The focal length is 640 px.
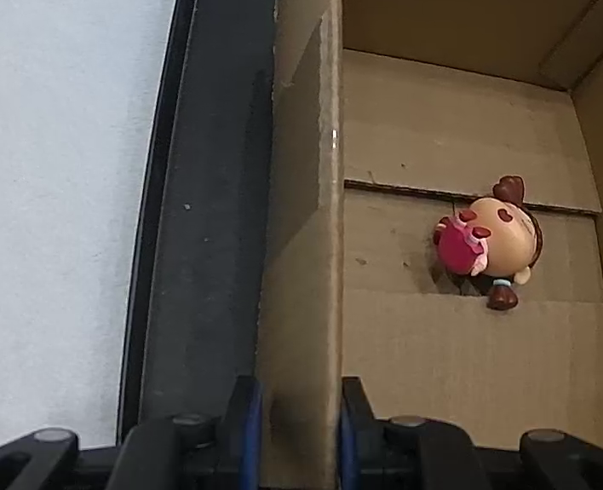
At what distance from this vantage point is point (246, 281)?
23.3cm

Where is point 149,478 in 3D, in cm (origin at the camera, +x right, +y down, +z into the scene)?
(-2.0, 3.1, 7.9)

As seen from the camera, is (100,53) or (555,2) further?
(100,53)

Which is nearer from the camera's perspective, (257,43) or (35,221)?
(35,221)

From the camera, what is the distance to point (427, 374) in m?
0.219

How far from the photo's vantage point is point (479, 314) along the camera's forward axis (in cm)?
22.9

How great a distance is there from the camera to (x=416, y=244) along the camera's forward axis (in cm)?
24.4

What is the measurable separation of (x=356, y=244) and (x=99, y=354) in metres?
0.103

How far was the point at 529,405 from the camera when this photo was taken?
0.732ft

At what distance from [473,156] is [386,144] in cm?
3.9

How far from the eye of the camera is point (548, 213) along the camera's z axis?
0.260 metres

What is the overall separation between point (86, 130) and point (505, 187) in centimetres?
17.1

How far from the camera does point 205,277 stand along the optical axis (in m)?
0.230

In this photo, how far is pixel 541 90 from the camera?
0.282 meters

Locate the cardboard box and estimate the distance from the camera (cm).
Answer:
[307, 202], 15.5 cm

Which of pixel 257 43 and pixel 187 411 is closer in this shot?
pixel 187 411

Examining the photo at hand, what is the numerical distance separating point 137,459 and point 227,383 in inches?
5.37

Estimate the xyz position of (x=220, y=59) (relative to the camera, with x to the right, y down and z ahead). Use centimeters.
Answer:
(-3.5, -8.1, 26.7)
